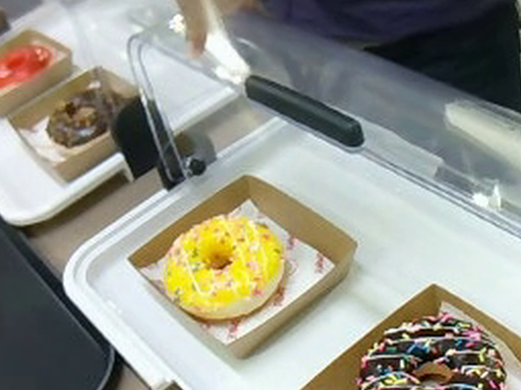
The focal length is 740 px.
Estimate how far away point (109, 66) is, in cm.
83.4
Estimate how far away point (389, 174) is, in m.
0.648
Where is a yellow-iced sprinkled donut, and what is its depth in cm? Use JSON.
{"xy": [223, 266], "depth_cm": 57.9}
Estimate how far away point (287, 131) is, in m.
0.694
